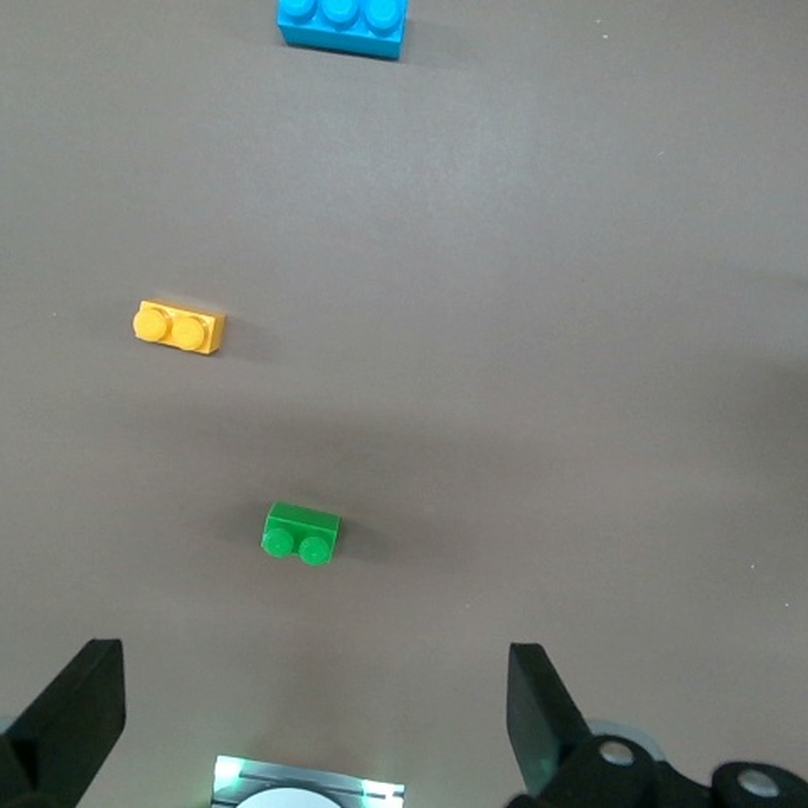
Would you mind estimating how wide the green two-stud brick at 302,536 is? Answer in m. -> It's about 0.043 m across.
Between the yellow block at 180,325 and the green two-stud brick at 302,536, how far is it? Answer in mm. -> I get 204 mm.
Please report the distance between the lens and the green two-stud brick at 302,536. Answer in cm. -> The green two-stud brick at 302,536 sits about 56.4 cm away.
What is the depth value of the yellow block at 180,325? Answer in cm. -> The camera is 52.6 cm from the yellow block at 180,325.
